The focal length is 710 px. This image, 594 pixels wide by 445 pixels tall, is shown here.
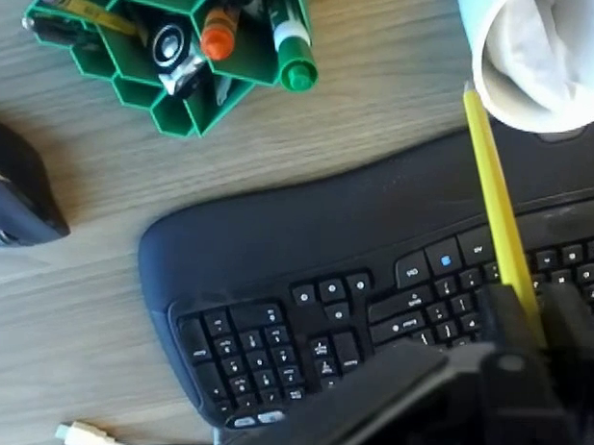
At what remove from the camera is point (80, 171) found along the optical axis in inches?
19.58

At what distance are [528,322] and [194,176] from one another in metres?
0.38

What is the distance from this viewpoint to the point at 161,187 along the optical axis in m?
0.50

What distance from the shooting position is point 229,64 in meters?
0.36

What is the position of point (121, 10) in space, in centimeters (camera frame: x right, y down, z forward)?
(-8.6, -10.7, 38.2)

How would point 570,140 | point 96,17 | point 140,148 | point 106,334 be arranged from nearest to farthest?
point 96,17 < point 570,140 < point 140,148 < point 106,334

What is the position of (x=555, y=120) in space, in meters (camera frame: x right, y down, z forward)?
(0.133, -0.053, 0.352)

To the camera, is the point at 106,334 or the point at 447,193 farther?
the point at 106,334

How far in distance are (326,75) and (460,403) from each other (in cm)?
36.0

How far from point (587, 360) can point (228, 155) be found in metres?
0.38

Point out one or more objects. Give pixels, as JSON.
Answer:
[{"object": "pencil", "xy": [501, 193]}]

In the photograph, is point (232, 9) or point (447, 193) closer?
point (232, 9)

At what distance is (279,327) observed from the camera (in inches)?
20.45

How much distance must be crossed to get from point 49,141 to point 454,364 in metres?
0.41

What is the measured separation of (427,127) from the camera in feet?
1.56

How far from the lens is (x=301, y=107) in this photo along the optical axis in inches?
18.47

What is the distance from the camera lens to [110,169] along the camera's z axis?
1.629ft

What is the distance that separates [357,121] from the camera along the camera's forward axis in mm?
473
